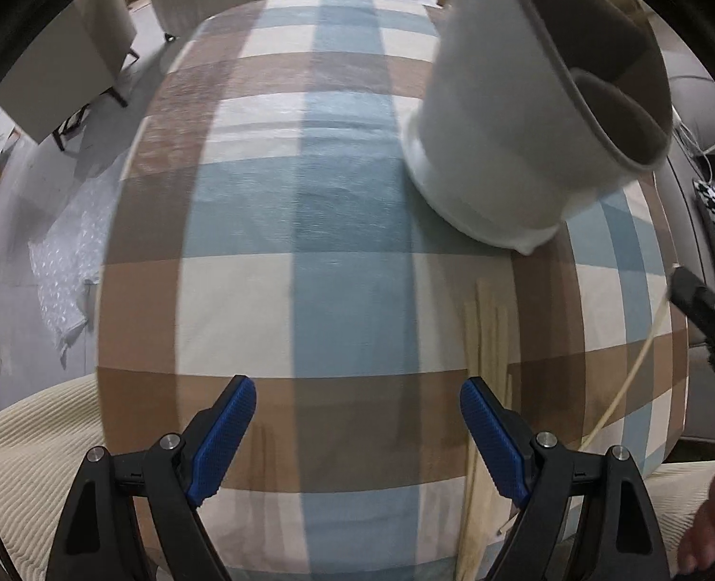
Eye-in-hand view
(1) Let me know the depth of the point at column 390, row 339. No need to be exact.
Solution: 14 cm.
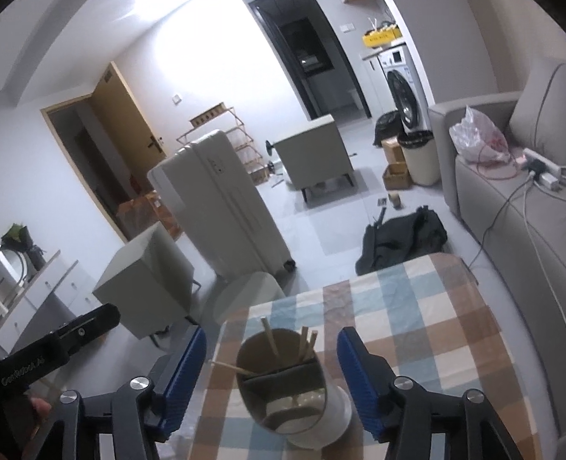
(2) Let me know the depth of the point at column 329, row 108. No need to be exact.
Solution: 454 cm.
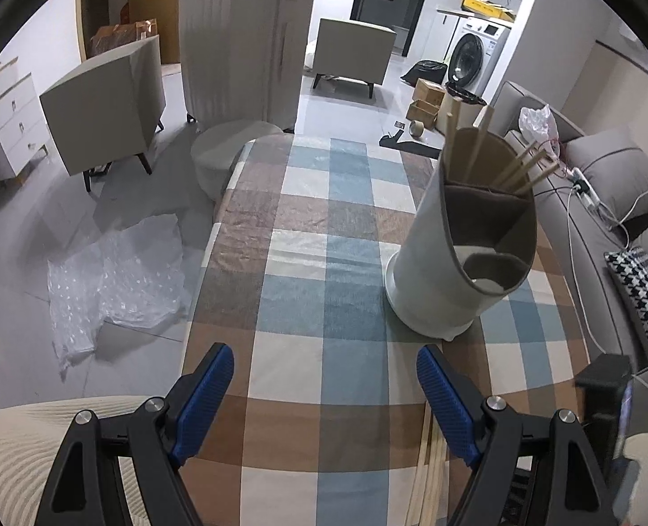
(3) Let me know the depth of the point at column 173, row 110. No need to be exact.
Solution: 114 cm.
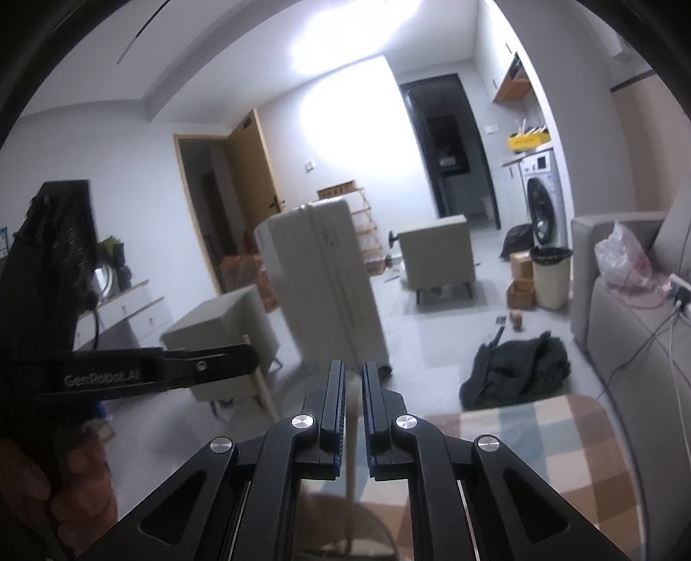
(4) Let me know the depth of the point at column 207, row 313. No need to be exact.
Solution: 99 cm.
